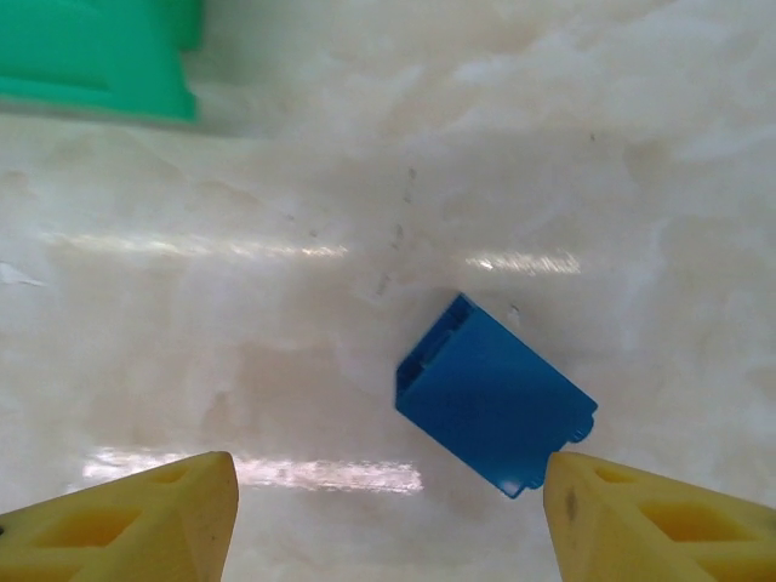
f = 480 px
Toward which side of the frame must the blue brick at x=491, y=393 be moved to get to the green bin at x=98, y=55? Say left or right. left
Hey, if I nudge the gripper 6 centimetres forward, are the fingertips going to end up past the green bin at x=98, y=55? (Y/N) Y
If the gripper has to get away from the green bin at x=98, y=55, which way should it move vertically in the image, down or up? down
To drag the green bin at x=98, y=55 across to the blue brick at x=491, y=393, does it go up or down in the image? down
